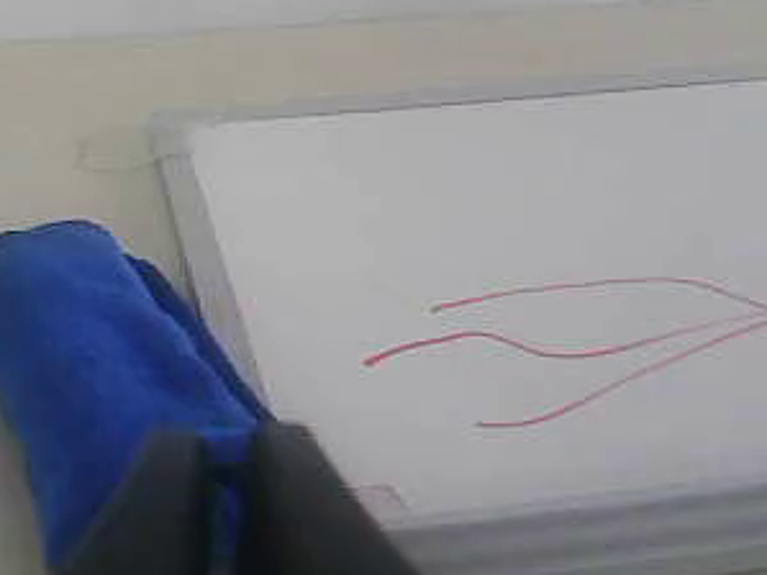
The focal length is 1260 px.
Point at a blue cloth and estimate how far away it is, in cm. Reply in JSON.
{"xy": [91, 373], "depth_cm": 37.6}
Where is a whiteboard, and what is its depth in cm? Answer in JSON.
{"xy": [619, 234], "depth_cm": 51.1}
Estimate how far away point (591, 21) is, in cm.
70.3
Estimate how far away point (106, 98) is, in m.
0.626
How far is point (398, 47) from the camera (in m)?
0.679
